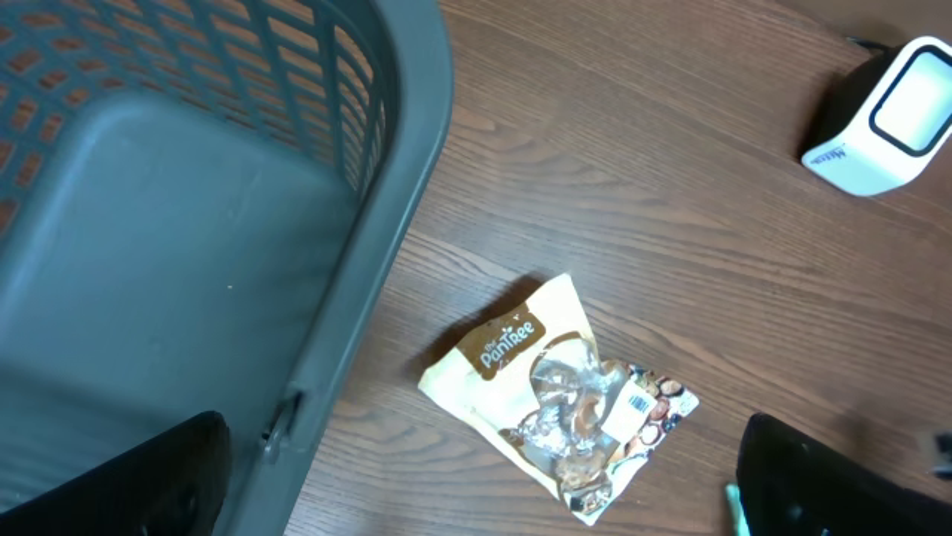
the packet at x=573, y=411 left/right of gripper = right
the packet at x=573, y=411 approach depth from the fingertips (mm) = 249
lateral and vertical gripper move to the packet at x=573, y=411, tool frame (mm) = 82 right and 220 down
